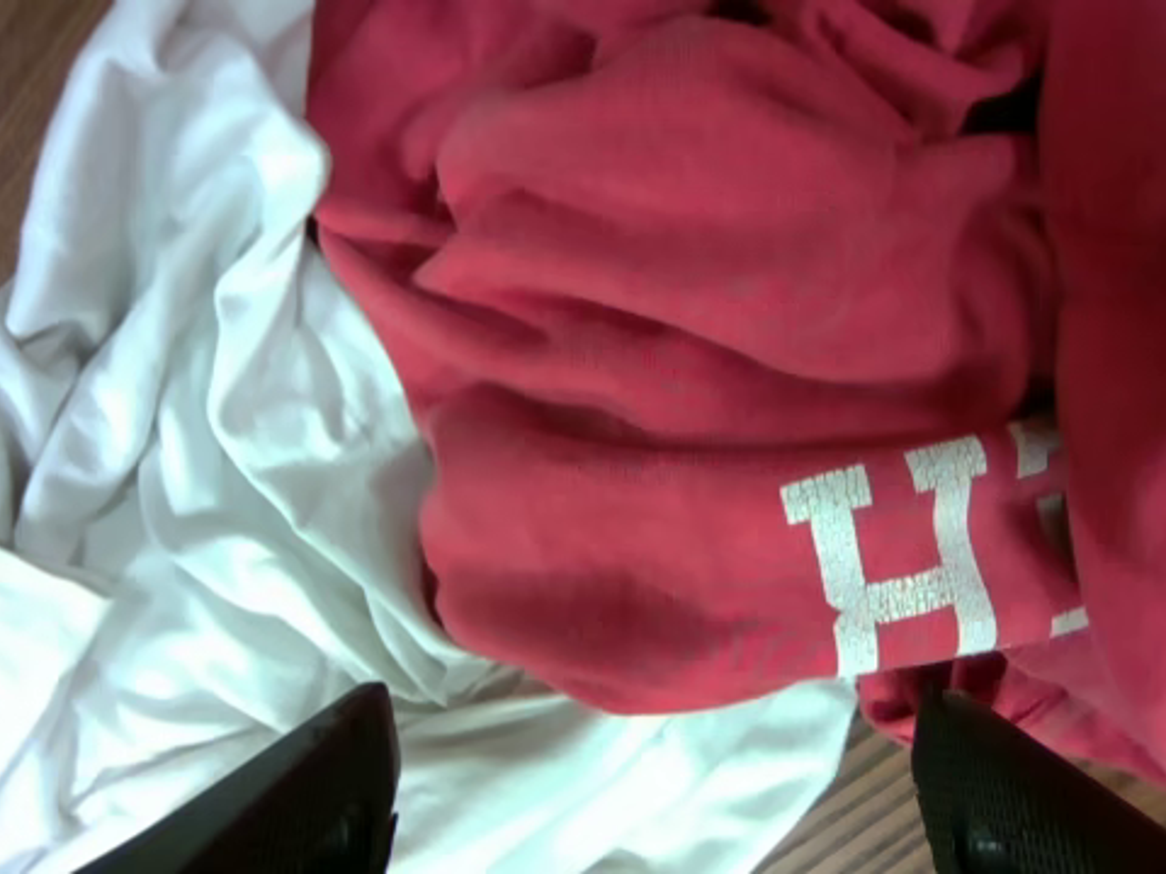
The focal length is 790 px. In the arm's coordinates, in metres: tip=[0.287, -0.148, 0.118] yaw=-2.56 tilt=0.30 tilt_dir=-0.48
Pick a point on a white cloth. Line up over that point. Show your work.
White cloth: at (190, 462)
Going straight down, the gripper lands at: (713, 582)
Error right in the picture ≈ -0.162 m
Error up in the picture ≈ 0.003 m
Picture right, in the arm's axes = (cos(yaw), sin(yaw)) = (cos(-2.56), sin(-2.56)) = (-0.836, -0.549)
Picture up, in the arm's axes = (-sin(yaw), cos(yaw)) = (0.549, -0.836)
Move = error right × picture right + error up × picture up = -0.162 × (-0.836, -0.549) + 0.003 × (0.549, -0.836) = (0.137, 0.086) m
New position = tip + move = (0.287, -0.148) + (0.137, 0.086) = (0.424, -0.062) m
Distance to move = √(0.137² + 0.086²) = 0.162 m
Lined up before the move (within 0.02 m)? 0.162 ≥ 0.02, so no
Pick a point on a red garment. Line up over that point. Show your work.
Red garment: at (732, 287)
Going straight down, the gripper lands at: (713, 582)
Error right in the picture ≈ 0.002 m
Error up in the picture ≈ 0.052 m
Picture right, in the arm's axes = (cos(yaw), sin(yaw)) = (cos(-2.56), sin(-2.56)) = (-0.836, -0.549)
Picture up, in the arm's axes = (-sin(yaw), cos(yaw)) = (0.549, -0.836)
Move = error right × picture right + error up × picture up = 0.002 × (-0.836, -0.549) + 0.052 × (0.549, -0.836) = (0.027, -0.045) m
New position = tip + move = (0.287, -0.148) + (0.027, -0.045) = (0.314, -0.193) m
Distance to move = √(0.027² + (-0.045)²) = 0.052 m
Lined up before the move (within 0.02 m)? 0.052 ≥ 0.02, so no
